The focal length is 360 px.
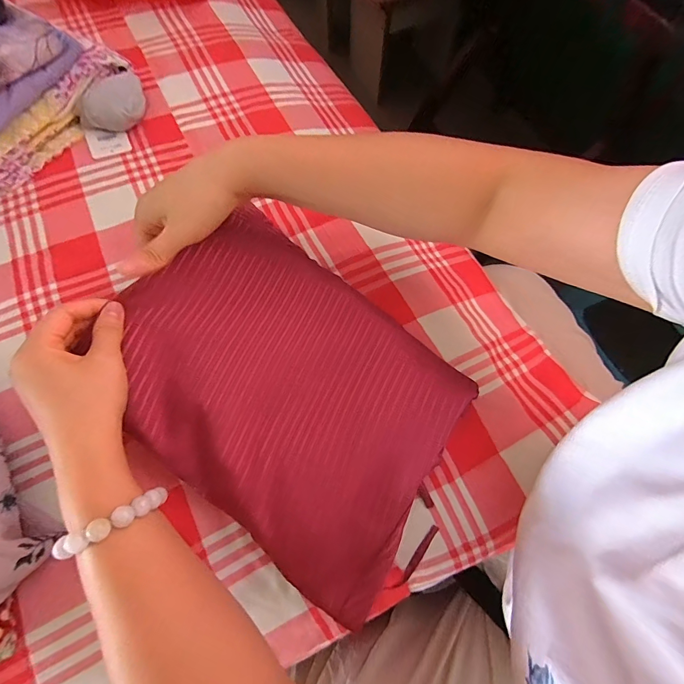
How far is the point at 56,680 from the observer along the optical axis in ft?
0.918

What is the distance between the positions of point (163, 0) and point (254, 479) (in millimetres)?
740

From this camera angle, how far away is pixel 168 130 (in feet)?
1.576

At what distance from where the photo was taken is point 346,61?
3.866 feet

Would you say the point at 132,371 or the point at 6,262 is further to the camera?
the point at 6,262

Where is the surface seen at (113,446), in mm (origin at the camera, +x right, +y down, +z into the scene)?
(-161, 73, 253)

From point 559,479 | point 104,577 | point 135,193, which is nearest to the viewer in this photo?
point 104,577

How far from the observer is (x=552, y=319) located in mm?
503

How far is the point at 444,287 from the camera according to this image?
419 millimetres

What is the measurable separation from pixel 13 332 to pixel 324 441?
1.121 ft

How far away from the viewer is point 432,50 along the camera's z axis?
1.084 metres

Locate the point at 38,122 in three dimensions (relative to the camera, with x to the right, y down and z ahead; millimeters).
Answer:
(-380, -275, 451)

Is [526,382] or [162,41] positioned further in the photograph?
[162,41]

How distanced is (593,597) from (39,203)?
0.645 meters

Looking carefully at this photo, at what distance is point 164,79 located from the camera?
511 millimetres

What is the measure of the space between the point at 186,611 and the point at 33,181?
0.518 meters

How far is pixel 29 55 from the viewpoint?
0.417 meters

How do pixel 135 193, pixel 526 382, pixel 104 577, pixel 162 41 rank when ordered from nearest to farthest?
pixel 104 577, pixel 526 382, pixel 135 193, pixel 162 41

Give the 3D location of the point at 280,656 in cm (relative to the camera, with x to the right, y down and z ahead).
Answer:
(-5.5, 27.9, 31.8)

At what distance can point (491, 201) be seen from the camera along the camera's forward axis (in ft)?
0.959

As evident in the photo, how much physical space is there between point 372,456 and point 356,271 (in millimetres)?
205

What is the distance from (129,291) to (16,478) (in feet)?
0.639

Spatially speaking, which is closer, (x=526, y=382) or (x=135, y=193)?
(x=526, y=382)
